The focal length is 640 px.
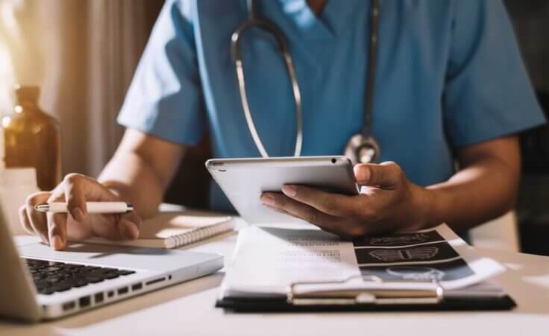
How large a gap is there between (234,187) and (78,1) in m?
0.91

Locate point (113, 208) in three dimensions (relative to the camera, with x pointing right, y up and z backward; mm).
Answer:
(-192, -48, -771)

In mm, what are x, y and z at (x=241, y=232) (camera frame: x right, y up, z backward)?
(-39, -75, -753)

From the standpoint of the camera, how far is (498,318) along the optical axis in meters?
0.47

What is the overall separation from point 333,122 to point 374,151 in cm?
10

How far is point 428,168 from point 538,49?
1434 millimetres

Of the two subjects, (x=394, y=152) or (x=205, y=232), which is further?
(x=394, y=152)

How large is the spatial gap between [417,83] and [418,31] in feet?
0.29

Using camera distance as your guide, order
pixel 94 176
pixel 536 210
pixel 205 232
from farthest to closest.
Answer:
pixel 536 210 > pixel 94 176 > pixel 205 232

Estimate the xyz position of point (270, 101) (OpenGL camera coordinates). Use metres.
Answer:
(-0.01, 0.12, -1.14)

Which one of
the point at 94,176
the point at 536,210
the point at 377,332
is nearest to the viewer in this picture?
the point at 377,332

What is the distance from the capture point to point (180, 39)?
1.17 m

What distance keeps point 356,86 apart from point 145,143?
1.26ft

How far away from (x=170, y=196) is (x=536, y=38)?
4.71ft

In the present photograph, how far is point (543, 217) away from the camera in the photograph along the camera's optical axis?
7.56ft

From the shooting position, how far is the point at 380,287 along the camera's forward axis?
1.61 ft

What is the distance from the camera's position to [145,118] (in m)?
1.13

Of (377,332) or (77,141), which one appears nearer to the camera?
(377,332)

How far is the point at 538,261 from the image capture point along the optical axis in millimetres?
666

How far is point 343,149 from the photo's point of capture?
111 cm

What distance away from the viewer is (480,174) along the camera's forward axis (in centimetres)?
104

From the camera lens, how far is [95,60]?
4.78 feet

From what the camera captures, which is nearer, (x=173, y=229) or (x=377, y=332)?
(x=377, y=332)
